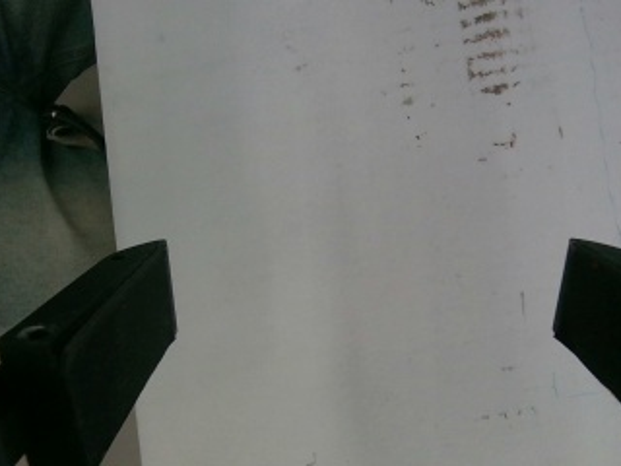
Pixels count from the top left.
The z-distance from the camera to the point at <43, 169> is 38.0 cm.
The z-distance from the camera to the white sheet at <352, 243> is 25.3 cm.
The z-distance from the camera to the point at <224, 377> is 25.3 cm.
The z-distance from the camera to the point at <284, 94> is 25.6 cm.
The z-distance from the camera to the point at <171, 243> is 25.6 cm.
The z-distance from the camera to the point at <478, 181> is 25.2 cm.
